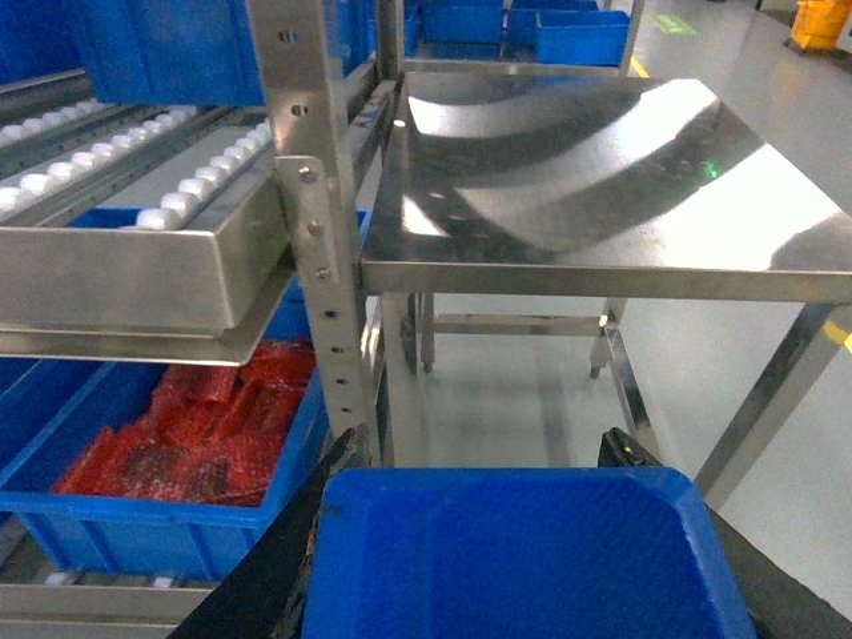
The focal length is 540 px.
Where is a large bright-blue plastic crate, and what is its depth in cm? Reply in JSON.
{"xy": [578, 553], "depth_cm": 6.3}
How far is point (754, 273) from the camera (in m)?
0.527
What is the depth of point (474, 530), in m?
0.063
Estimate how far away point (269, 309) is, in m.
0.422
